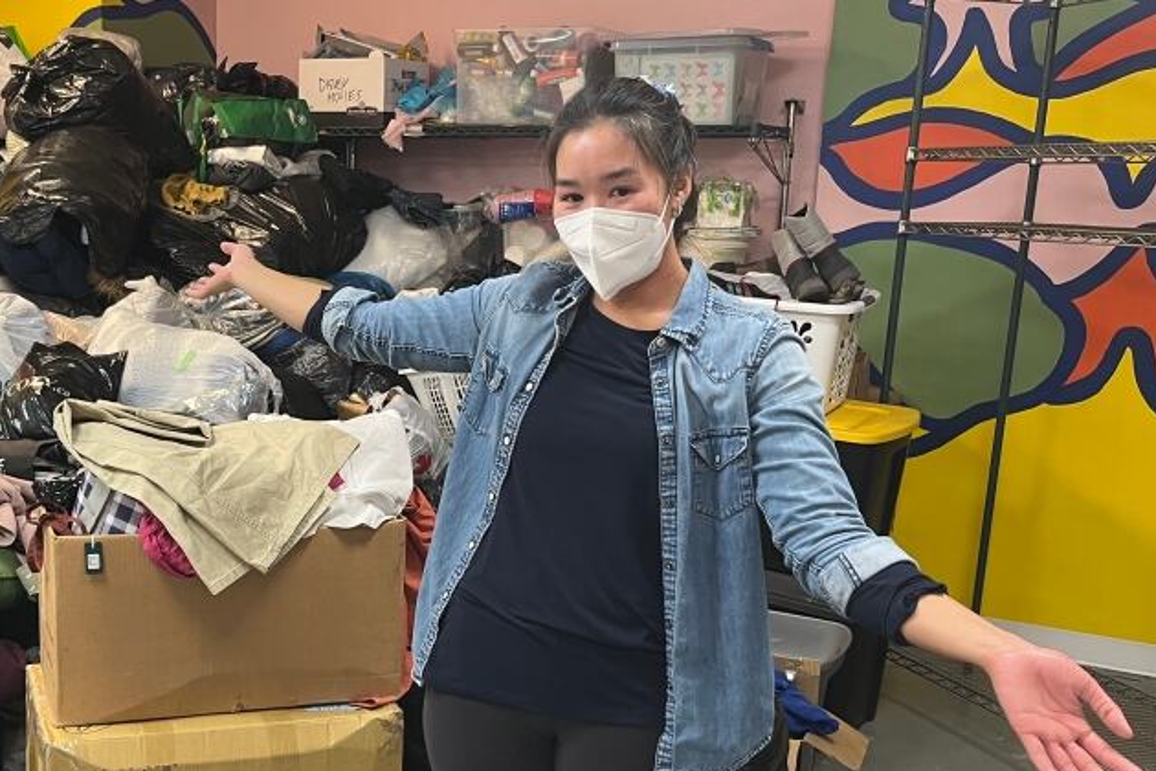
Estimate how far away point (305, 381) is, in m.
3.086
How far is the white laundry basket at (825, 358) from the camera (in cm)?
269.9
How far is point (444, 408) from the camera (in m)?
2.914
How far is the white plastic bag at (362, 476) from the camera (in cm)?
215.2
